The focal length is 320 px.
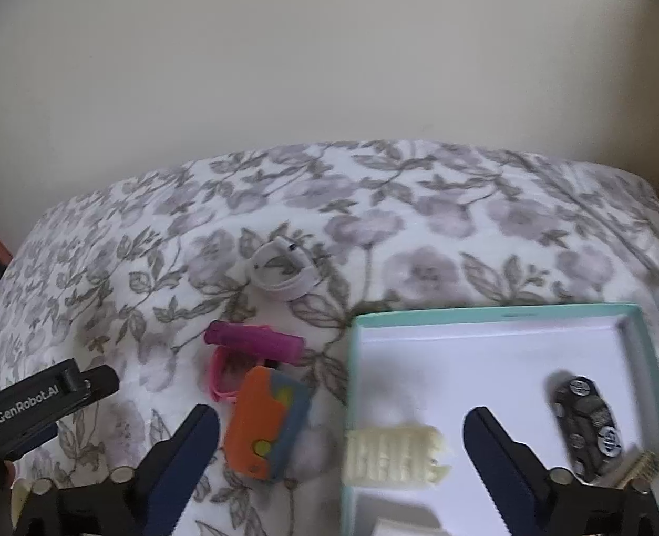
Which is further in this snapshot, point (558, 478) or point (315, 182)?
point (315, 182)

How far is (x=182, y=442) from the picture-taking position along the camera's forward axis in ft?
0.255

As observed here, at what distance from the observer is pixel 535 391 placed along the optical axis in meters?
0.174

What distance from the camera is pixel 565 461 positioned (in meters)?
0.138

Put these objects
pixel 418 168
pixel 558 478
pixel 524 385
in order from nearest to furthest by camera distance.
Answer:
pixel 558 478 → pixel 524 385 → pixel 418 168

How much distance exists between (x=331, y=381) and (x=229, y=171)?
323 mm

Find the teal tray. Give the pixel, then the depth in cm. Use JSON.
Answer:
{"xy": [500, 312], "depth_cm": 19.1}

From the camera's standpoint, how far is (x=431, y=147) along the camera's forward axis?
0.361m

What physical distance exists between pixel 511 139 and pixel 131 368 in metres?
0.502

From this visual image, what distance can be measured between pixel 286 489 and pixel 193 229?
0.287 metres

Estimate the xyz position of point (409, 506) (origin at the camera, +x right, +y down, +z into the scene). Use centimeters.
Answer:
(4.7, 13.9, 14.8)

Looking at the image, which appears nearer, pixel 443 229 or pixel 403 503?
pixel 403 503

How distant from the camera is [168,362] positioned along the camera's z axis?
0.811 feet

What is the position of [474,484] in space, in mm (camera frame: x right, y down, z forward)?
(88, 127, 147)

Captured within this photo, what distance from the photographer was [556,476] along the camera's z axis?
2.15 inches

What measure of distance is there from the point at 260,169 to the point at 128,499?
0.391 metres

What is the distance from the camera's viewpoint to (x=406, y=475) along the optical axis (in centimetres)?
12.5

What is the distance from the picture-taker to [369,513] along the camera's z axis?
0.150m
